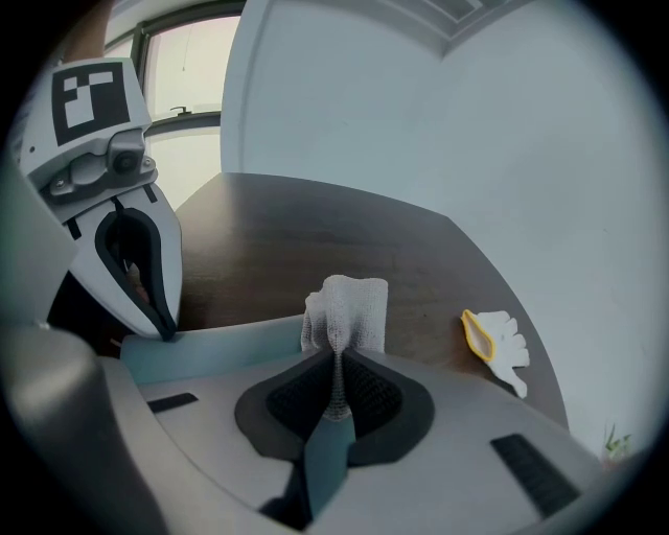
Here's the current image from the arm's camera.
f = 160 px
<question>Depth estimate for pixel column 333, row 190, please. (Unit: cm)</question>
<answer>38.2 cm</answer>
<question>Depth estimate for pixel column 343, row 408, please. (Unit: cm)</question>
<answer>9.6 cm</answer>
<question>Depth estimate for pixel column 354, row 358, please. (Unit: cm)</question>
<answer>9.1 cm</answer>
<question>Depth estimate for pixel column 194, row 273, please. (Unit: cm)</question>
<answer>13.7 cm</answer>
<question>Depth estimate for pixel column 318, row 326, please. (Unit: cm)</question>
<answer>12.3 cm</answer>
